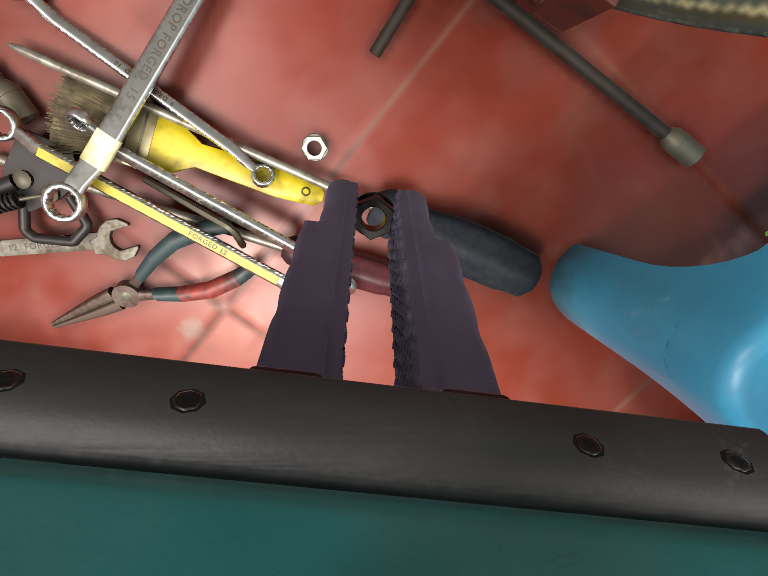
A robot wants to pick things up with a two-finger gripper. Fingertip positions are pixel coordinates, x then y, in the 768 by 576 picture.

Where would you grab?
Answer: [[295, 125], [335, 168]]

